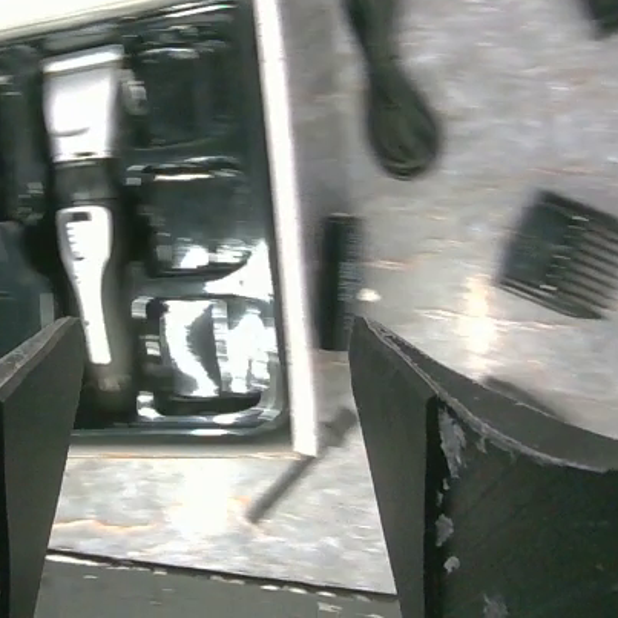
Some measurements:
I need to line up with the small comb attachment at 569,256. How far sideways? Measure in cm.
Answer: Right: 15.9 cm
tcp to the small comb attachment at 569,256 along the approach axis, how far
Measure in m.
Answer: About 0.091 m
